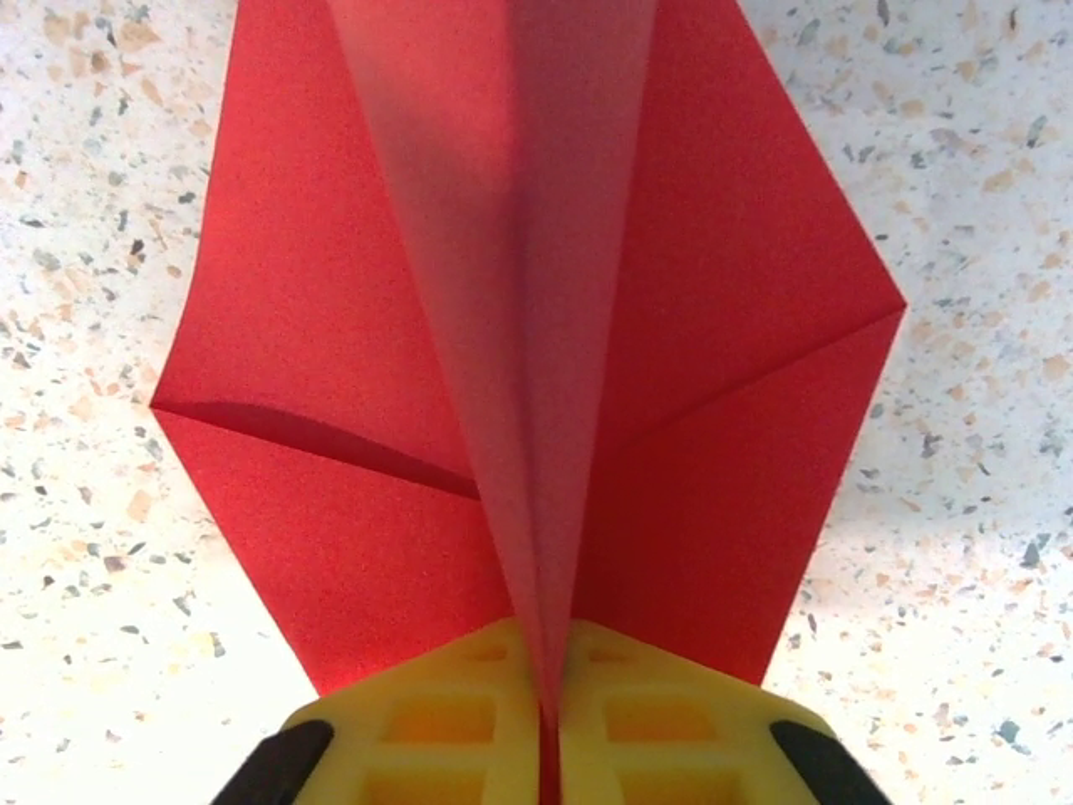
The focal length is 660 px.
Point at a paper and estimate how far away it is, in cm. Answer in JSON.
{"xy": [542, 317], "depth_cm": 8.3}
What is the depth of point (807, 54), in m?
0.086
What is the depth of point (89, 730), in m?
0.112
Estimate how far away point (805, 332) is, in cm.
8.8
